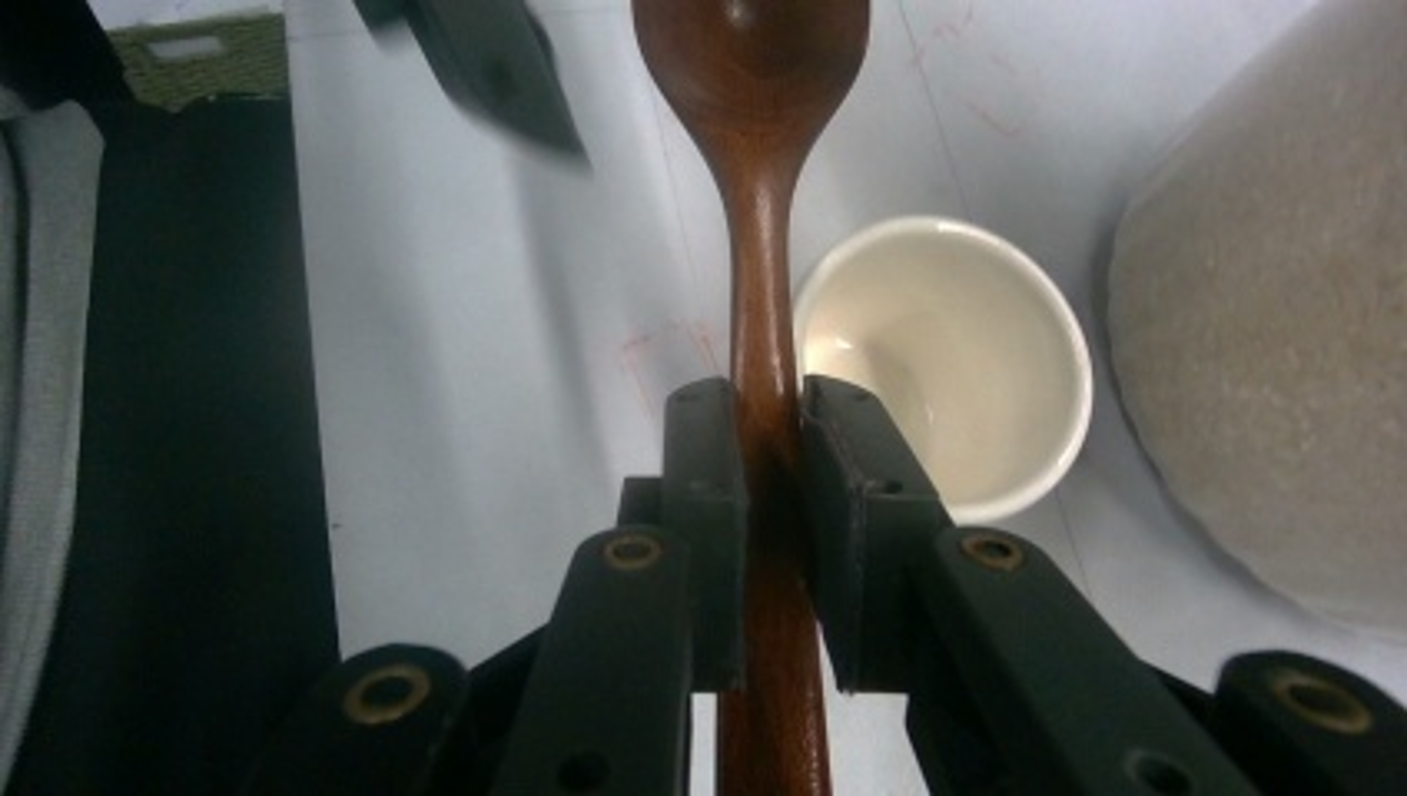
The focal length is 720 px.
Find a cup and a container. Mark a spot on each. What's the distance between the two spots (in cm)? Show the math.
Cup: at (947, 356), depth ≈ 18.4 cm
Container: at (1275, 333), depth ≈ 14.9 cm
Offset in the image plane ≈ 5.7 cm
Depth offset = 18.4 − 14.9 = 3.5 cm
Distance = √(offset in the image plane² + depth offset²) = √(5.7² + 3.5²) = 6.7 cm
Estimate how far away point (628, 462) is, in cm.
19.9
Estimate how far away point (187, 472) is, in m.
0.24
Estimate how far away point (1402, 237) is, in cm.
12.4
